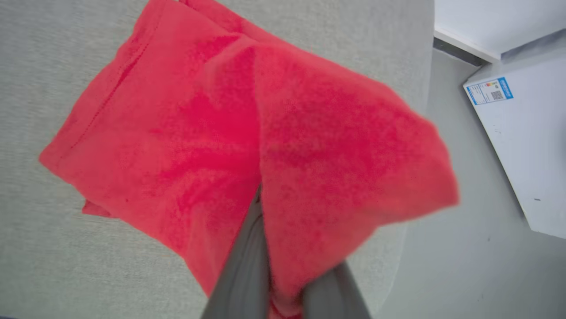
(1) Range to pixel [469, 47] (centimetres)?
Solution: 59.5 centimetres
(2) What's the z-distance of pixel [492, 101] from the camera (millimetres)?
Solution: 590 millimetres
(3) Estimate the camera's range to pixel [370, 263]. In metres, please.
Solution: 0.251 metres
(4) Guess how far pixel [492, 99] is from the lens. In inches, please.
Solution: 23.1 inches
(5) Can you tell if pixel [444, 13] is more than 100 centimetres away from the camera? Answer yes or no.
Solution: no
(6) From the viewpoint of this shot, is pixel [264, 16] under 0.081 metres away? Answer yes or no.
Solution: no
